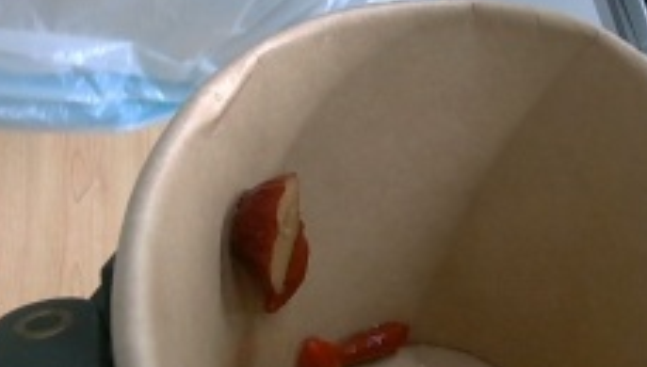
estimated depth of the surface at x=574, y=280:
4 inches
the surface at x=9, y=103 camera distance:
7 inches
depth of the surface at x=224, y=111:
3 inches
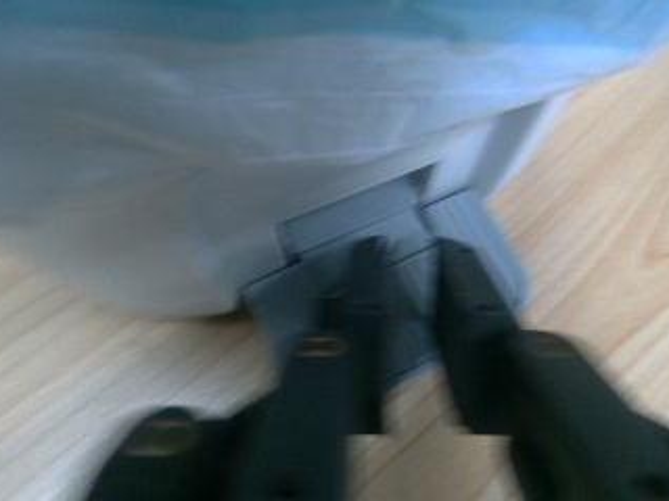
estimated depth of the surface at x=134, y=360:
5 inches
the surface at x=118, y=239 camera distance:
3 inches
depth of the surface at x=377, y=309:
3 inches
